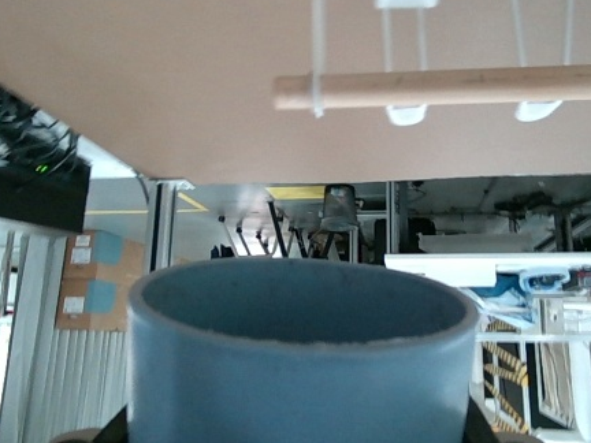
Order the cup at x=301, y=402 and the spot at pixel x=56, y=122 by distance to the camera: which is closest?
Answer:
the cup at x=301, y=402
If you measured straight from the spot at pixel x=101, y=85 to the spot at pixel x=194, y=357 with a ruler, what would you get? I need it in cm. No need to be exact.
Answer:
about 58 cm
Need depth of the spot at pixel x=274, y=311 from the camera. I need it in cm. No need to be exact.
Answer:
about 15 cm
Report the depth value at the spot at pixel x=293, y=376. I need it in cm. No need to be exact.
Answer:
about 8 cm
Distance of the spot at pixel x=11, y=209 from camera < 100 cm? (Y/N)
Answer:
Y
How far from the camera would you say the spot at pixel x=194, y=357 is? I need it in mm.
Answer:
about 87 mm
